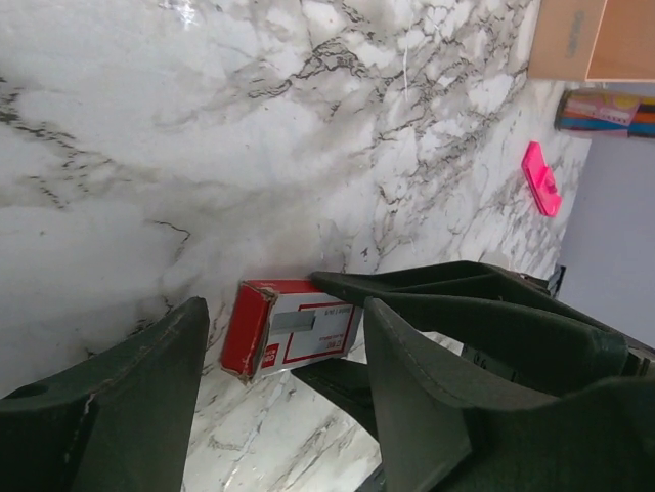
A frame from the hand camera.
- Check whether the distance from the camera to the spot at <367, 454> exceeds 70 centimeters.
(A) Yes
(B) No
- (B)
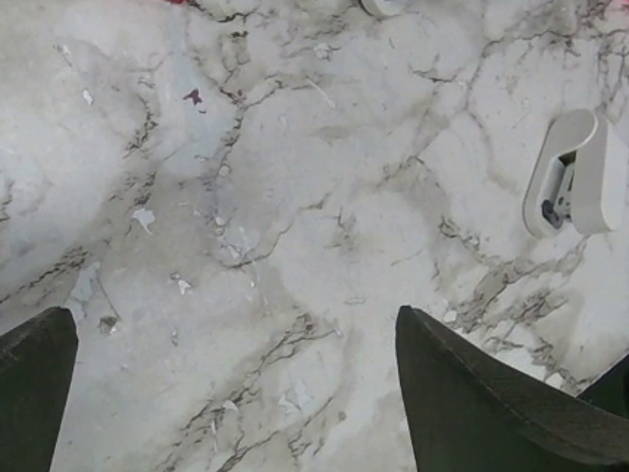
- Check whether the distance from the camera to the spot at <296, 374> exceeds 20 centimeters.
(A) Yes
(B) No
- (A)
